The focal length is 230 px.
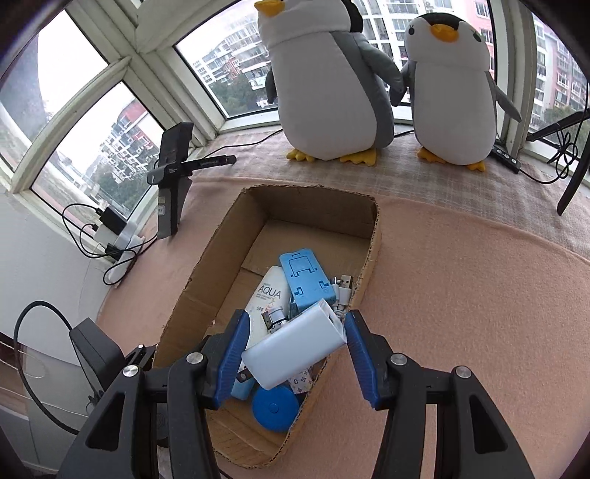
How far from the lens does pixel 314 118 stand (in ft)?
0.883

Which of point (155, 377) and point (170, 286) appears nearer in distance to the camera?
point (155, 377)

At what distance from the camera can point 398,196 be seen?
25.7cm

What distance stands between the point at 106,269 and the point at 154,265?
177 mm

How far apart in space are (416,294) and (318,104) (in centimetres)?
25.6

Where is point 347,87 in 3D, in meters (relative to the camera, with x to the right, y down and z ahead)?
(0.063, -0.207, 0.218)

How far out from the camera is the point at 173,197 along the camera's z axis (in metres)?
0.376

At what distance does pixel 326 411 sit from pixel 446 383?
6.05 inches

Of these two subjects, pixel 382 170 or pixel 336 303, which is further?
pixel 382 170

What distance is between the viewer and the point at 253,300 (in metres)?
0.226

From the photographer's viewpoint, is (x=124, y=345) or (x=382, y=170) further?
(x=124, y=345)

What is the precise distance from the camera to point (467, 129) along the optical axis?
0.599ft

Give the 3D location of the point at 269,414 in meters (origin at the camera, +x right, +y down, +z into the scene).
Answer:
(-0.024, 0.146, 0.173)

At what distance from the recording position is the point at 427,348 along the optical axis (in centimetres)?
17.1

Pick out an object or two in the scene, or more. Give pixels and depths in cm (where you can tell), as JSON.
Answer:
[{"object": "white charger", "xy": [295, 346], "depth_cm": 9.6}, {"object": "tube", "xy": [269, 295], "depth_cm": 22.2}, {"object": "box", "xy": [207, 265], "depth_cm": 24.4}, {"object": "tripod leg", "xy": [572, 177]}]

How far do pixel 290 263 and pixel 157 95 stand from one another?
0.565 m

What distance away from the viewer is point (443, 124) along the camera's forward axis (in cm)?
19.9

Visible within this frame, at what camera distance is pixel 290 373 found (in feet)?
0.318
